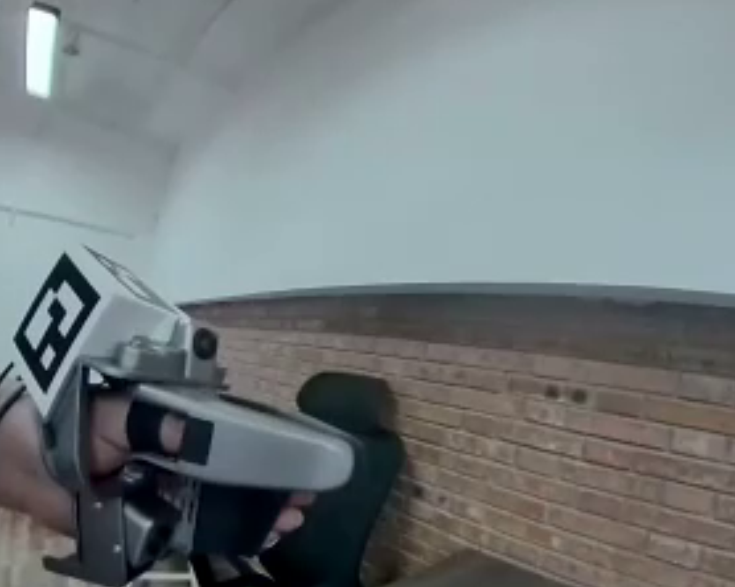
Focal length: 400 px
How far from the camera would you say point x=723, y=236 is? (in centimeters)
52.8
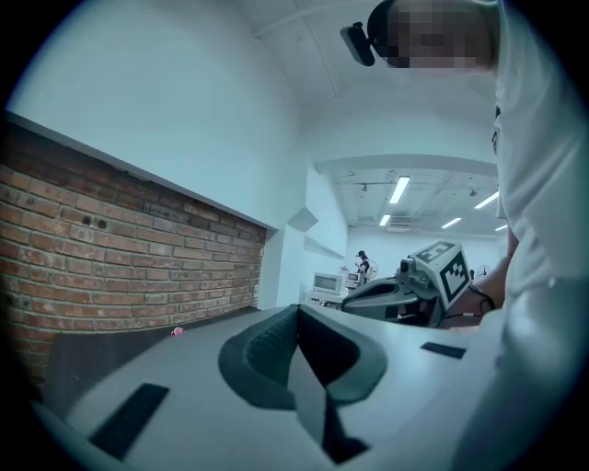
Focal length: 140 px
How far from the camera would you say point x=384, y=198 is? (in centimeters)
350.8
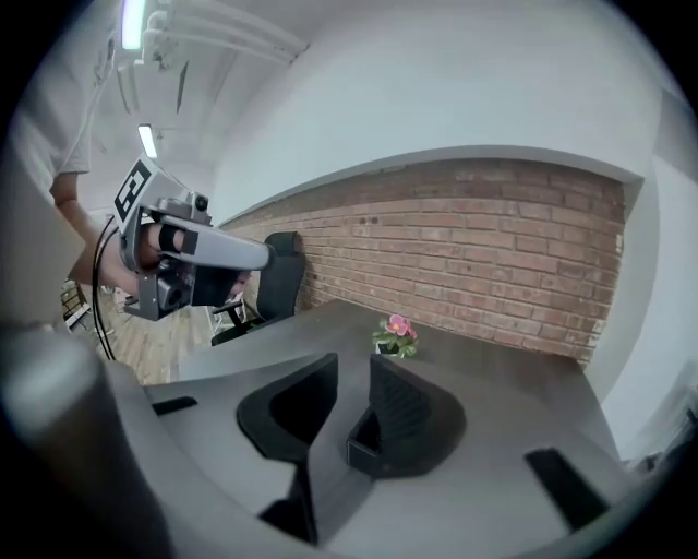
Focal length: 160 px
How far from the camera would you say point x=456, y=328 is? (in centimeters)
60.5
